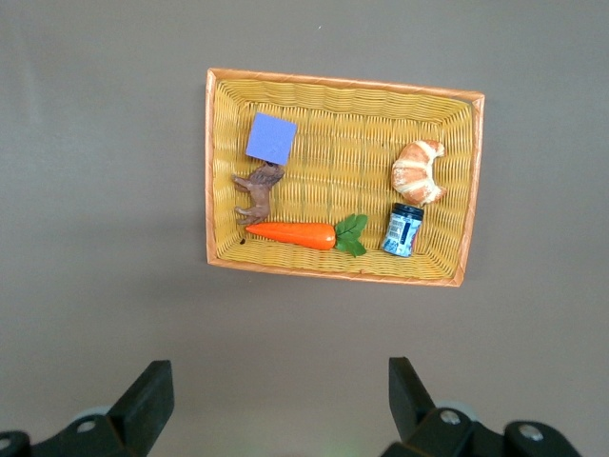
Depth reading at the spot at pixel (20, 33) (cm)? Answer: Approx. 56.4 centimeters.
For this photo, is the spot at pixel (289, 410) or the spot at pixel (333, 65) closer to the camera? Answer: The spot at pixel (333, 65).
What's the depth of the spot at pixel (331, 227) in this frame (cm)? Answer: Approx. 59.0 centimeters.
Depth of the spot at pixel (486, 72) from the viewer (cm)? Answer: Approx. 56.7 centimeters.
